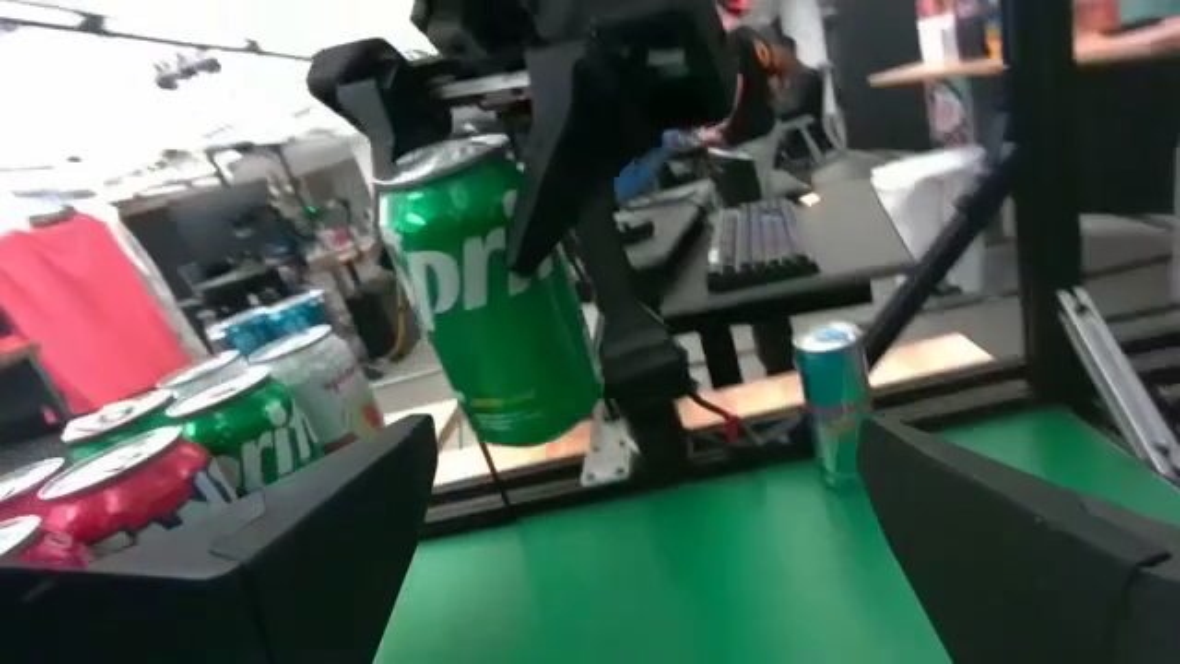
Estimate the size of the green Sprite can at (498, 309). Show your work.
Physical span ≈ 12.6 cm
Endpoints: (430, 146), (553, 438)
Span in pixels = √((553 − 430)² + (438 − 146)²) = 317 px
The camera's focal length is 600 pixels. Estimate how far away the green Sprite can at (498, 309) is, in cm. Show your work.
Depth = focal length × physical span / span in pixels = 600 × 12.6 / 317 = 23.8 cm
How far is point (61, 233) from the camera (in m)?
4.20
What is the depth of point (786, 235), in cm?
96.0
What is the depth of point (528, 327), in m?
0.23
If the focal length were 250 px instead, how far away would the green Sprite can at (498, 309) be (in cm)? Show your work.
Depth = focal length × physical span / span in pixels = 250 × 12.6 / 317 = 9.9 cm
